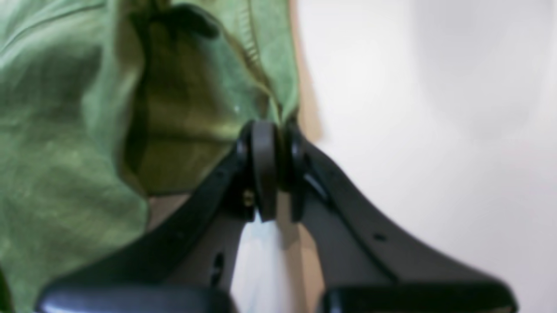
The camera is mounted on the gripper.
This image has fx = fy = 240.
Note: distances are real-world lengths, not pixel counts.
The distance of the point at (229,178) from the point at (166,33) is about 9.2 centimeters.
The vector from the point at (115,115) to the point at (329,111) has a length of 10.3 centimeters.
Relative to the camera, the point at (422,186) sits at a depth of 11.7 centimeters.
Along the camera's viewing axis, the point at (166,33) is 12.3 centimeters out.
